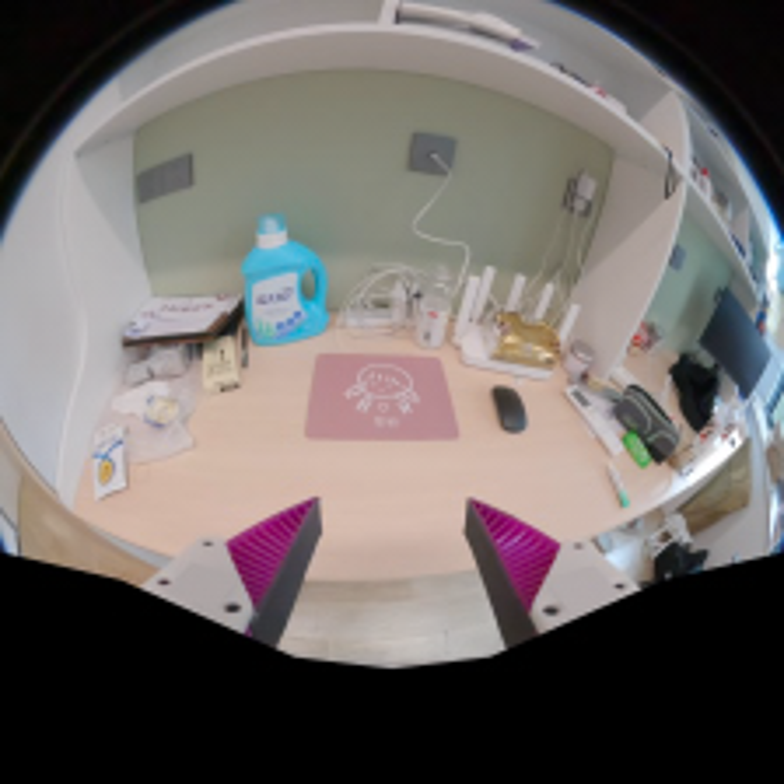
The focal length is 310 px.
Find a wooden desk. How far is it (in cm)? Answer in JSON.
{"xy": [246, 474], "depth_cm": 42.2}
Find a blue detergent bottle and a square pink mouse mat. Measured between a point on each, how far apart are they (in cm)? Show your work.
Blue detergent bottle: at (285, 281), depth: about 53.9 cm
Square pink mouse mat: at (379, 397), depth: about 56.1 cm
Difference in the image plane: about 28.7 cm
Depth difference = 56.1 - 53.9 = 2.2 cm
Straight-line distance = sqrt(difference in the image plane^2 + depth difference^2) = sqrt(28.7^2 + 2.2^2) = 28.8 cm
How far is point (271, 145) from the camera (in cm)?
42.0
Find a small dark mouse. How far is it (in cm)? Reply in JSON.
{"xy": [509, 407], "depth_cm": 53.6}
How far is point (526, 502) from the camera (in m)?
0.436
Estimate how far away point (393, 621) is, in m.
0.880
